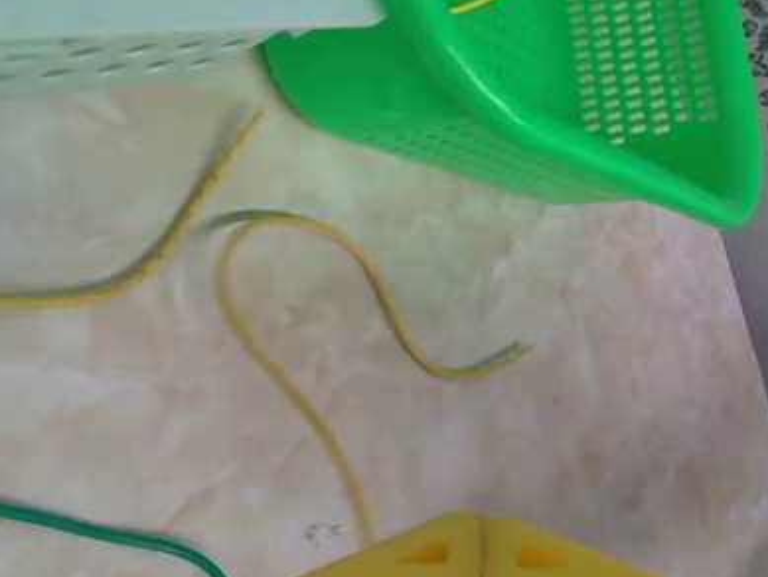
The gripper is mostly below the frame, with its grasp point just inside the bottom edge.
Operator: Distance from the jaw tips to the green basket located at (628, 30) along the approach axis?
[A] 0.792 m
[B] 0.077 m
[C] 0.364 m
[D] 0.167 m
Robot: C
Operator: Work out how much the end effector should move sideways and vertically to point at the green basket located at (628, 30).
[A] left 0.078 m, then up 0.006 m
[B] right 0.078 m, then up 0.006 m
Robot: B
